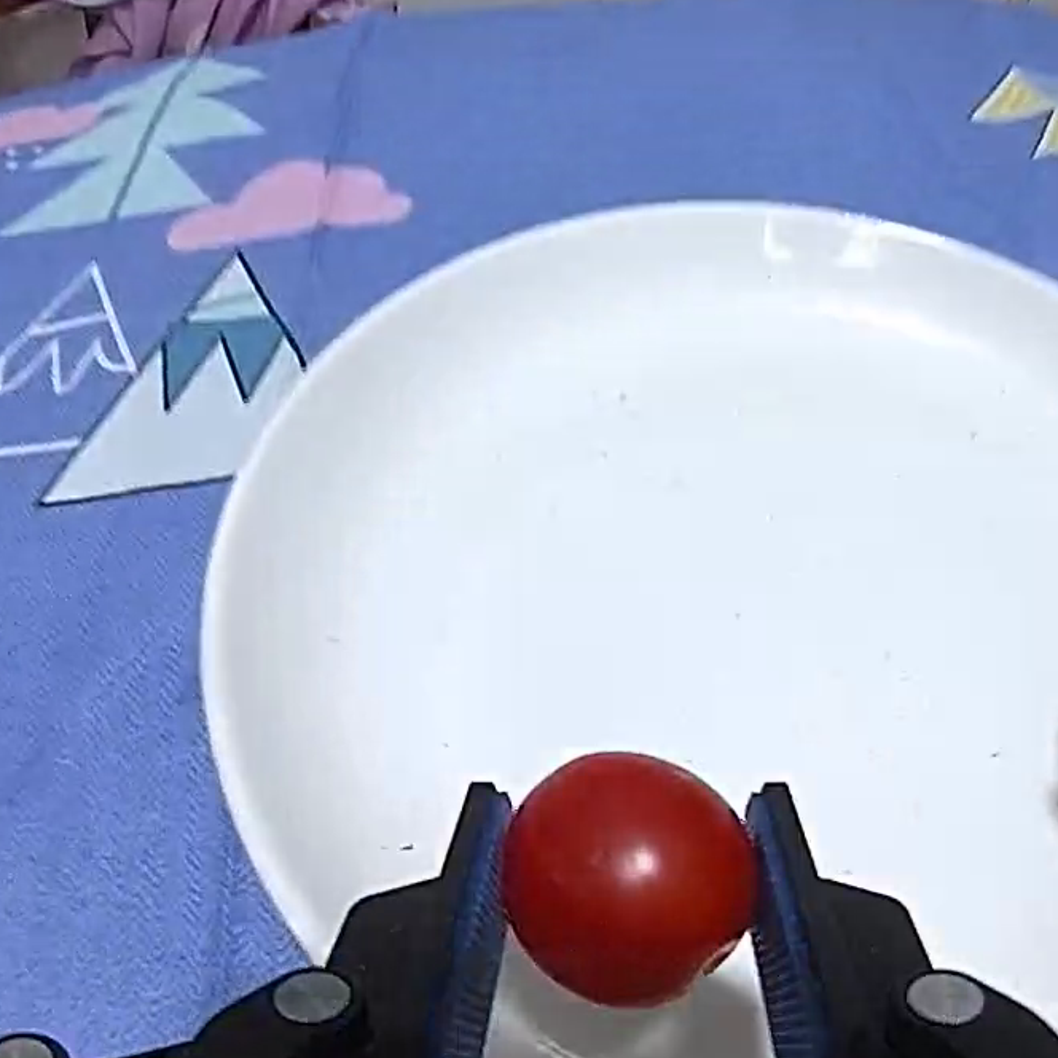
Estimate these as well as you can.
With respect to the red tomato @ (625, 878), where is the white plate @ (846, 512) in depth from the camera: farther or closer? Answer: farther
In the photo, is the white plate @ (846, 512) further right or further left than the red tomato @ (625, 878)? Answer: right
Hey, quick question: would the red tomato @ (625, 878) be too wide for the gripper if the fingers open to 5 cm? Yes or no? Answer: No.
